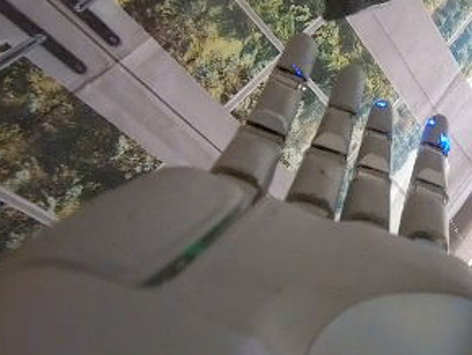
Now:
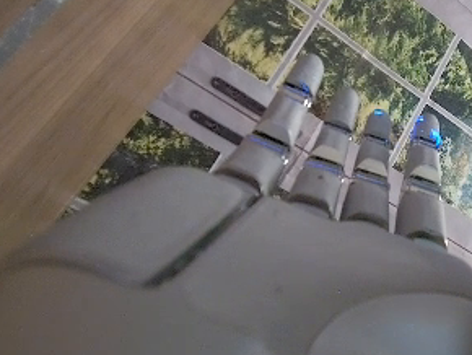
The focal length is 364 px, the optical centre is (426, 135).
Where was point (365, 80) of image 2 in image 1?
[219, 12]
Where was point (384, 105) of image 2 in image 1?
[237, 45]
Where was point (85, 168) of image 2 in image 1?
out of view
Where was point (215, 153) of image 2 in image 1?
out of view
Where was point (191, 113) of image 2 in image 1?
out of view
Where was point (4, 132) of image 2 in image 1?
out of view
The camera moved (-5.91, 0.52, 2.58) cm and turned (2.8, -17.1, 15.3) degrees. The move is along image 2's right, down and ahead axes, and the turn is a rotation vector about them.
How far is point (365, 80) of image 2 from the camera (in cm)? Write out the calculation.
Same point in image 1: (219, 12)
Lens distortion: small, but non-square pixels can throw off triangulation
Estimated depth ≈ 53.6 cm
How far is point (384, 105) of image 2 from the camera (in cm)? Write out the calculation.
Same point in image 1: (237, 45)
Lens distortion: small, but non-square pixels can throw off triangulation
Estimated depth ≈ 54.7 cm
